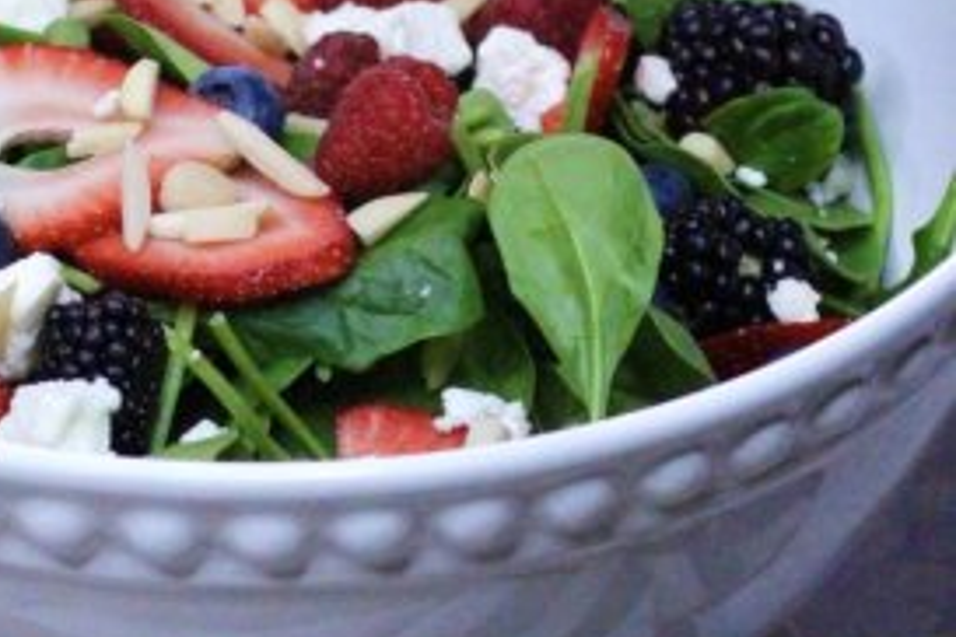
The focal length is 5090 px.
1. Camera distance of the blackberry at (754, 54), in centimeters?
~69.5 cm
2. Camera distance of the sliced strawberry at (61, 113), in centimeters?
~69.0 cm
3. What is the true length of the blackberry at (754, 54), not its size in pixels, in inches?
~1.0 in
